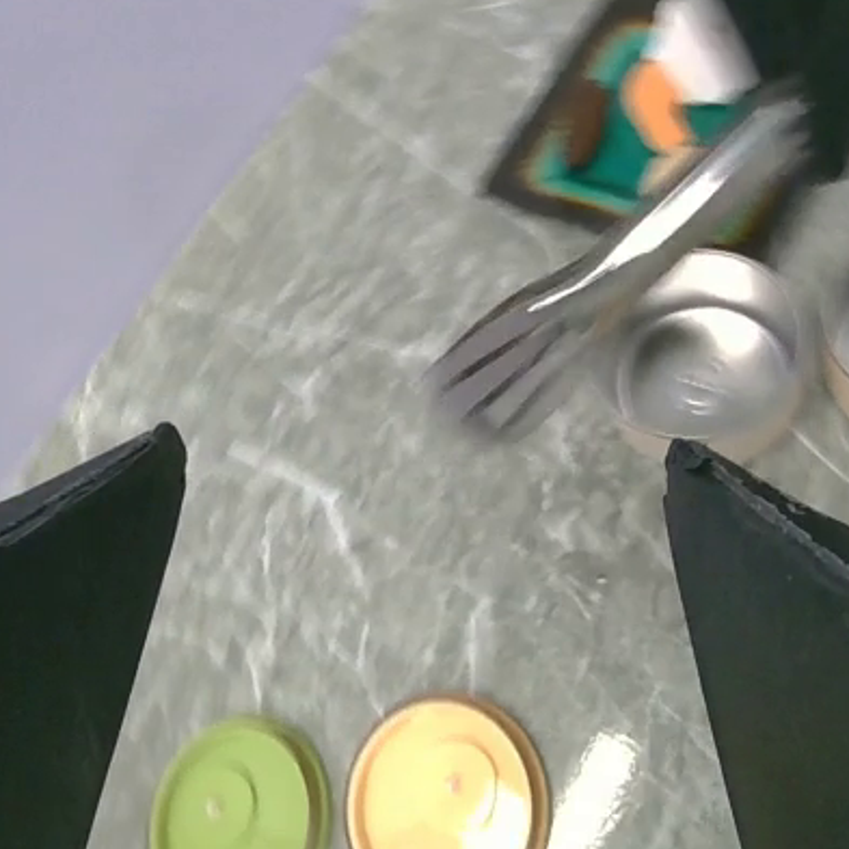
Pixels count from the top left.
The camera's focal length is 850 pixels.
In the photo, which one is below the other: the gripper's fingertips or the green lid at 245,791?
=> The green lid at 245,791.
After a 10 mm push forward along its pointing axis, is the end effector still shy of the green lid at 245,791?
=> Yes.
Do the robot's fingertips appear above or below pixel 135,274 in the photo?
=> Below.
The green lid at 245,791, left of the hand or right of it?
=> Left.
